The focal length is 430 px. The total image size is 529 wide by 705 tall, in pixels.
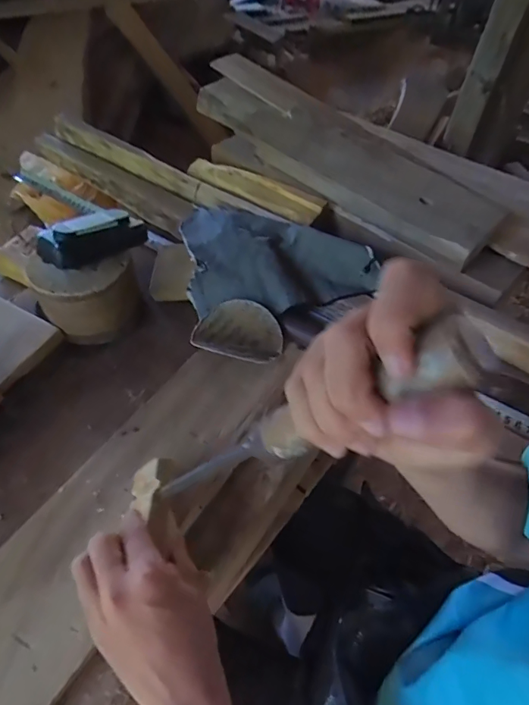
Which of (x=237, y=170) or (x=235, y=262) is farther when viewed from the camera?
(x=237, y=170)

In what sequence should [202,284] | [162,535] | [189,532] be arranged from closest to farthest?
[162,535]
[189,532]
[202,284]

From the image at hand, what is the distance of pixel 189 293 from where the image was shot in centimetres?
48.1

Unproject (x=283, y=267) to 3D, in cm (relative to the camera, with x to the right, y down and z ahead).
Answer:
(2.2, -9.6, 48.8)

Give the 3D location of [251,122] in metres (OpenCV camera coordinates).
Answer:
(-0.018, -0.325, 0.613)

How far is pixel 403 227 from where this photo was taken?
0.506 m

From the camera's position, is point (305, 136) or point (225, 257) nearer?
point (225, 257)

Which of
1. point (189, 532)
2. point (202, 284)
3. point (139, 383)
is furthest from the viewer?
point (202, 284)

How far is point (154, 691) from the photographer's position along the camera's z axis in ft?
0.811

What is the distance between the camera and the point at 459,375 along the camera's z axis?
0.148 meters

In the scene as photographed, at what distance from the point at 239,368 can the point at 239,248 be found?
15.7 cm

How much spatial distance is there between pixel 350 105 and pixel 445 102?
0.521 m

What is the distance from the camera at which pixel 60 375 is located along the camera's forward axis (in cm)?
43.7

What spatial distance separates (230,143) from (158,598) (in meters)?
0.594

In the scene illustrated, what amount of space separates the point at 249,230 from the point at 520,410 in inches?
13.52

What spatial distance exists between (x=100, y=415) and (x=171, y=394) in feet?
0.243

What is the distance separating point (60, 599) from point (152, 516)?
8.9cm

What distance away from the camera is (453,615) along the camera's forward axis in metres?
0.344

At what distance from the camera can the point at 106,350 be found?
1.510ft

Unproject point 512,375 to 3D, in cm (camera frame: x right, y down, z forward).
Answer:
(24.3, 2.3, 42.4)

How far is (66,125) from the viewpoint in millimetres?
666

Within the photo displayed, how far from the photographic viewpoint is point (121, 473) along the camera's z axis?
362 mm

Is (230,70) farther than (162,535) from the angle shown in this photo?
Yes
